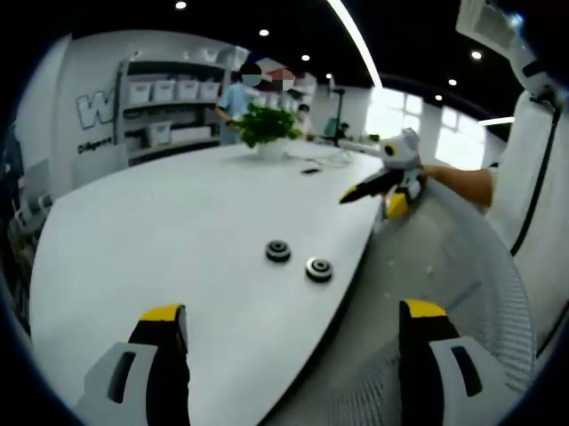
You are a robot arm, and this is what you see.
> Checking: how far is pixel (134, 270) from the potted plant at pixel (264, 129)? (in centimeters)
Around 82.1 cm.
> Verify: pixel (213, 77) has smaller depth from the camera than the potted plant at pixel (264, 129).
No.
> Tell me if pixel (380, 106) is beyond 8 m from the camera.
No.
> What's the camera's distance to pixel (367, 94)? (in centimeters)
Around 412.7 cm.
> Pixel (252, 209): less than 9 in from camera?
No.
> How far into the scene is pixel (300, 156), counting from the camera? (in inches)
Around 44.7 in.
